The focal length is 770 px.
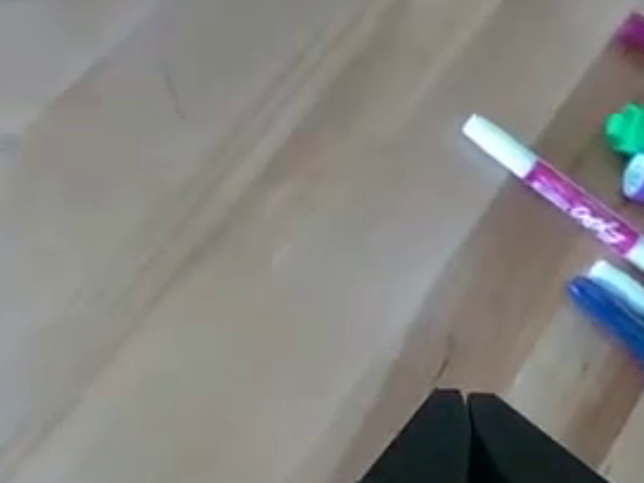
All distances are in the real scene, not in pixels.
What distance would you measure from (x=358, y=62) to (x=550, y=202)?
88mm

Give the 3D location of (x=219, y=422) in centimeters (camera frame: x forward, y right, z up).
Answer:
(24.0, -3.2, -5.7)

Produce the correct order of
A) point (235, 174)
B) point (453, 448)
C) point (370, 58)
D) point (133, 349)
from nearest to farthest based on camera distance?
point (453, 448), point (133, 349), point (235, 174), point (370, 58)

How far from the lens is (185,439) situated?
0.237 meters

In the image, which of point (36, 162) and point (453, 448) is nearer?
point (453, 448)

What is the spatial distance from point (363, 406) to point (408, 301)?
39mm

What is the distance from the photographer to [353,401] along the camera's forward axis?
0.249 meters

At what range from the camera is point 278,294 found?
0.838 feet

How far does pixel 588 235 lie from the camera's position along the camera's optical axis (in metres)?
0.283

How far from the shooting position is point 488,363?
0.261 meters

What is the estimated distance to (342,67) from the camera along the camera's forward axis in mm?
284

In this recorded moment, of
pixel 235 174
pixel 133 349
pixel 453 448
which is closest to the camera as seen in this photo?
pixel 453 448

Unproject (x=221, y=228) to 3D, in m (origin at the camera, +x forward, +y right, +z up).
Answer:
(0.259, -0.032, 0.004)

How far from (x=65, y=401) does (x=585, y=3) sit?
249 millimetres

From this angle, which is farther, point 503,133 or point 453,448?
point 503,133

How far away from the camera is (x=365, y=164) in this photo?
0.275 metres

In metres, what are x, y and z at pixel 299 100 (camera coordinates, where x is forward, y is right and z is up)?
(0.277, -0.007, 0.049)

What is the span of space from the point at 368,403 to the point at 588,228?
10.7 centimetres

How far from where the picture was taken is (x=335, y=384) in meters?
0.250

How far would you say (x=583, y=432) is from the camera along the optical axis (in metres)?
0.259

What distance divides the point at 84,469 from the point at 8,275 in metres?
0.063

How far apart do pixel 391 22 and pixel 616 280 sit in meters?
0.128

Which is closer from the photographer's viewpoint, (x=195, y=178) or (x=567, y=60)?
(x=195, y=178)
